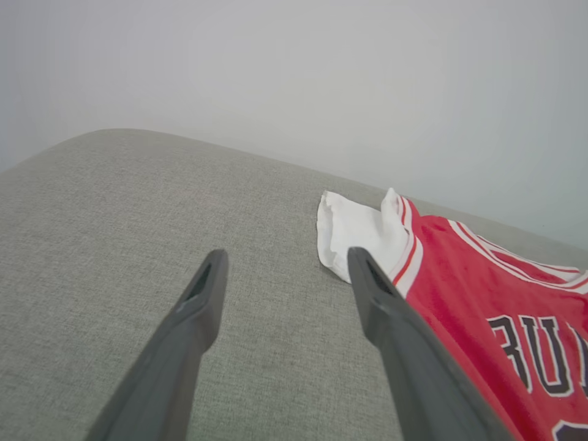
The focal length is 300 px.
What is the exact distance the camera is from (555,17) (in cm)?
41.3

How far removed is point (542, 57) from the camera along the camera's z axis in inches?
17.47

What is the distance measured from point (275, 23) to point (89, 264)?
0.433 meters

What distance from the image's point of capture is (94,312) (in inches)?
7.34

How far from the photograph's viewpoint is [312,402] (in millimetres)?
173

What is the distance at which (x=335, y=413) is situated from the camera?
17.1cm

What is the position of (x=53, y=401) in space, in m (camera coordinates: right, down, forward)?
(-0.122, 0.092, 0.147)

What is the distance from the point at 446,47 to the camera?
449 millimetres

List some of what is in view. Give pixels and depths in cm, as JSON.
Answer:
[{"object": "garment", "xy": [511, 294], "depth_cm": 26.4}, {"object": "crumpled white sleeve", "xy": [354, 235], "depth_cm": 29.6}, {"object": "pale wall", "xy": [290, 73], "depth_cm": 49.7}]

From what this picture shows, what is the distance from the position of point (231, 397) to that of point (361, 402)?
75mm

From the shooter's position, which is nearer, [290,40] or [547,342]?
[547,342]

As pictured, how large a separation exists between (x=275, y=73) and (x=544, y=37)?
0.411 m

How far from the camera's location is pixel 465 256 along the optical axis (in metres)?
0.296

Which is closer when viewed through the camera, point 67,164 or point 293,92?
point 67,164

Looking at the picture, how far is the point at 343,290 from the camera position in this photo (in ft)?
0.789

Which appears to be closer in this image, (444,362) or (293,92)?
(444,362)

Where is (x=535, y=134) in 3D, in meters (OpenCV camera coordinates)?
(0.416, -0.149, 0.513)

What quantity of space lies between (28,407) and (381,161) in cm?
55.7
